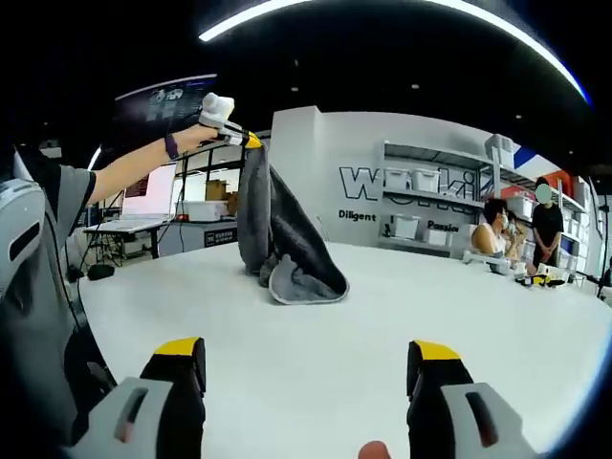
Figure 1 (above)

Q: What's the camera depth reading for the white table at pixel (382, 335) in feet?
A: Around 0.9 feet.
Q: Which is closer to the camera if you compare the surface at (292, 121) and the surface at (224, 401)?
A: The surface at (224, 401).
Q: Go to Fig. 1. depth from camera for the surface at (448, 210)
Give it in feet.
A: Around 7.4 feet.
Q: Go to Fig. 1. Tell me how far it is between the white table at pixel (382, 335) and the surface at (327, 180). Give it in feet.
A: Around 9.1 feet.
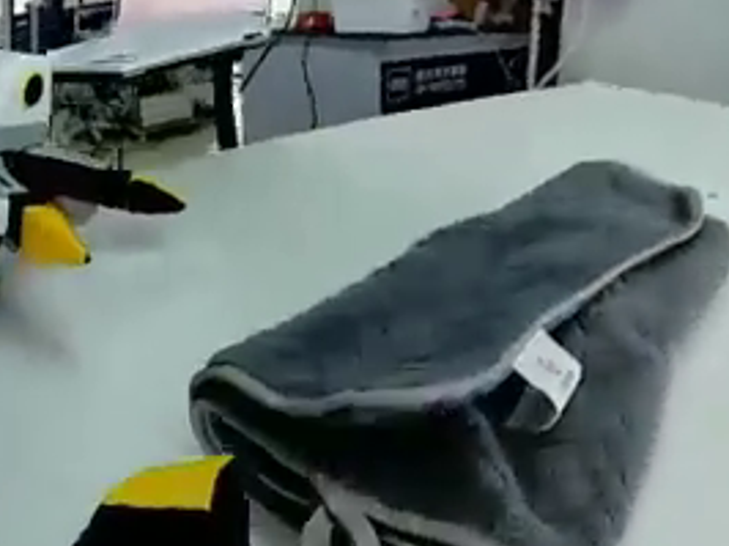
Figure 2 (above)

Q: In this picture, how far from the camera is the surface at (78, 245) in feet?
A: Around 1.1 feet.
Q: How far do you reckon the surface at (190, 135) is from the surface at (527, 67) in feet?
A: Around 8.4 feet.
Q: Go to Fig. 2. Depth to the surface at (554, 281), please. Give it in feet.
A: Around 0.8 feet.
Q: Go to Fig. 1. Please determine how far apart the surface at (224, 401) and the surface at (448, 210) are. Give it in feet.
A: Around 9.9 feet.
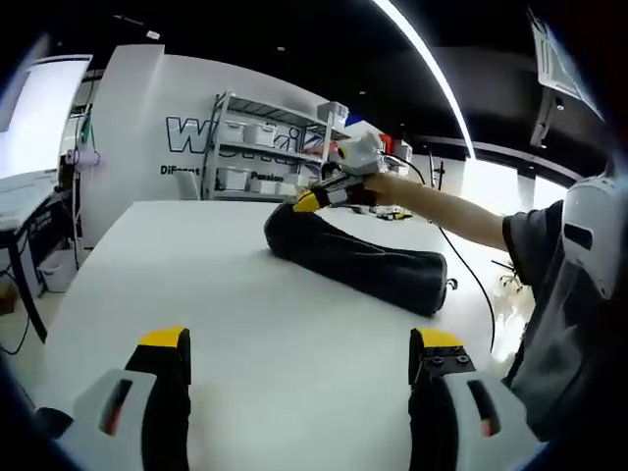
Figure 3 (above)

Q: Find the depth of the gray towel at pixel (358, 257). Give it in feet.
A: Around 1.1 feet.
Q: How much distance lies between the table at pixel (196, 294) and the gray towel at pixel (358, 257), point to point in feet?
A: Around 0.8 feet.
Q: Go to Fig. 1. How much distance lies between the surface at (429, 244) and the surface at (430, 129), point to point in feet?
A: Around 5.8 feet.
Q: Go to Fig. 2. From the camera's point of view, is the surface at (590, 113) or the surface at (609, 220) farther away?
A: The surface at (590, 113).
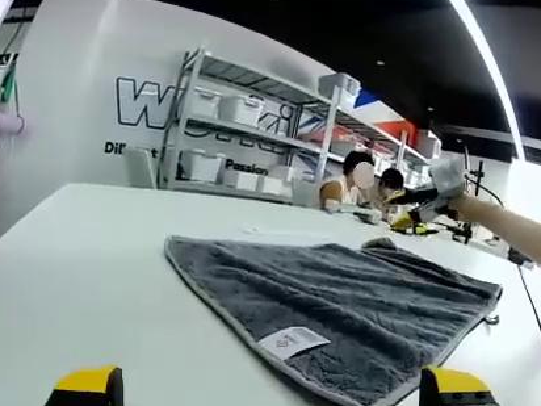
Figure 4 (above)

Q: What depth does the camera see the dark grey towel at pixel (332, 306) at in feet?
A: Around 0.8 feet.
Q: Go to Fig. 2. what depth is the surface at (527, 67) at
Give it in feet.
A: Around 8.2 feet.
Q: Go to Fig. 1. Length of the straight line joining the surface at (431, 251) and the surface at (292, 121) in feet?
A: Around 8.9 feet.
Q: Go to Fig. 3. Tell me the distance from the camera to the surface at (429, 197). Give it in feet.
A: Around 1.1 feet.
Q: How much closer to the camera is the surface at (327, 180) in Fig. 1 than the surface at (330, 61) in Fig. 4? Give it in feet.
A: 1.7 feet.
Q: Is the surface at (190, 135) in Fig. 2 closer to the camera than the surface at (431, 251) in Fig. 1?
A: No.
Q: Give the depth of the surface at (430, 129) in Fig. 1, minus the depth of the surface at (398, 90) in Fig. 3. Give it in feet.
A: -1.5 feet.
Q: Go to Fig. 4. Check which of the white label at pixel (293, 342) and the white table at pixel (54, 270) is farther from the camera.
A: The white table.
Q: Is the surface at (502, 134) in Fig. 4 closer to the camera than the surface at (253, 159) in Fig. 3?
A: No.
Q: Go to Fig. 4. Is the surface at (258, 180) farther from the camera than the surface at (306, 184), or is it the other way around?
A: The surface at (258, 180).
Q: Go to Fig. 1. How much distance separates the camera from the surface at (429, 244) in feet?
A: Around 6.3 feet.
